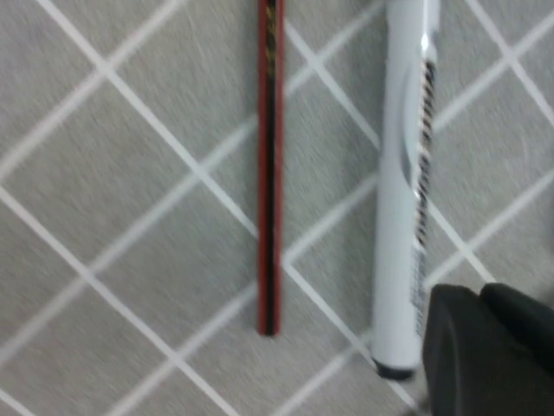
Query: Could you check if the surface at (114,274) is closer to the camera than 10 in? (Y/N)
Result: Y
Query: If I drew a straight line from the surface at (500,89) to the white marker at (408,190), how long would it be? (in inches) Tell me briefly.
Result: Looks like 1.8 in.
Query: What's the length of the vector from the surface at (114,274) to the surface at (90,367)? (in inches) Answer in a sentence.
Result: My estimate is 1.3 in.
